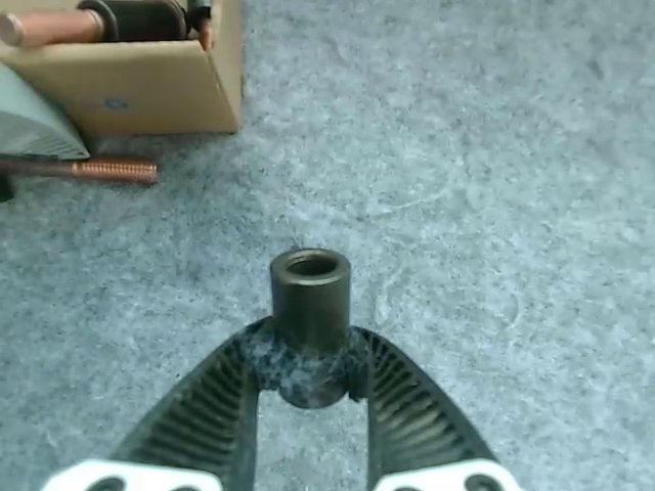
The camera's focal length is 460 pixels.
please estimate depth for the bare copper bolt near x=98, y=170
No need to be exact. Looks like 0.18 metres.
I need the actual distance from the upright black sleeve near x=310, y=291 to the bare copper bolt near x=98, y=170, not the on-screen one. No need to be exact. I'd say 0.12 metres.
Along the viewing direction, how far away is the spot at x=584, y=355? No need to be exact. Maybe 0.17 metres.
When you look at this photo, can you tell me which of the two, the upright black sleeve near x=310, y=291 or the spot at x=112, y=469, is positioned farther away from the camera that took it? The upright black sleeve near x=310, y=291 is more distant.
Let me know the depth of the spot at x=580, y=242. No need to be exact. Close to 0.18 metres.
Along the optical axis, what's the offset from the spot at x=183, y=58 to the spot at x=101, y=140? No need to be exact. About 0.05 metres further away.
